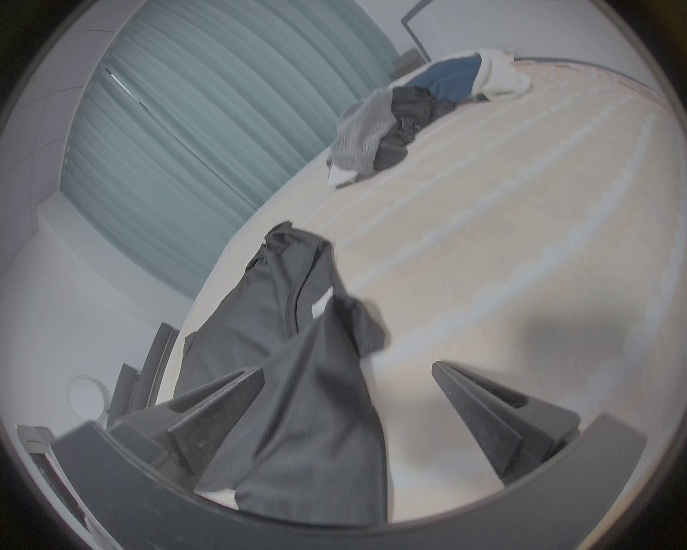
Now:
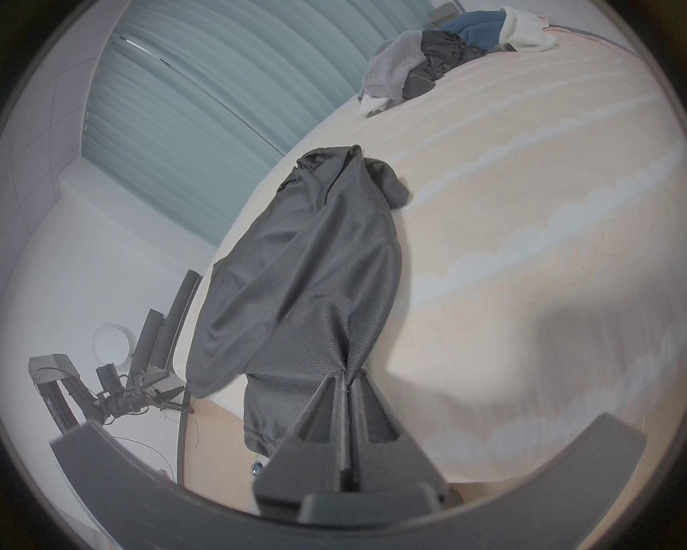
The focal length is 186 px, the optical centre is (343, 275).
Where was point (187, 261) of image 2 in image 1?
[160, 314]
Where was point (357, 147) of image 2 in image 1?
[327, 243]
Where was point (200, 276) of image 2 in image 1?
[173, 330]
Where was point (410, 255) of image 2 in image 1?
[392, 437]
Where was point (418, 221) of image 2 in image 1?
[400, 392]
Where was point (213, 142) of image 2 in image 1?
[186, 193]
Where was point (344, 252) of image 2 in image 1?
[322, 418]
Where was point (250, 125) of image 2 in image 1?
[223, 178]
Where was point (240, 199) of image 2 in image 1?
[214, 251]
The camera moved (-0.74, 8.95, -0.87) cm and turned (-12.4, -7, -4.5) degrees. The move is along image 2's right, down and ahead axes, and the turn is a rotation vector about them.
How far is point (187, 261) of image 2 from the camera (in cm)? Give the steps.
In image 1: (160, 314)
Lens distortion: too large to triangulate
Depth by eye ≈ 197.1 cm
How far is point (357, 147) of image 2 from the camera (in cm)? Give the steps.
In image 1: (327, 243)
Lens distortion: too large to triangulate
Depth by eye ≈ 23.4 cm
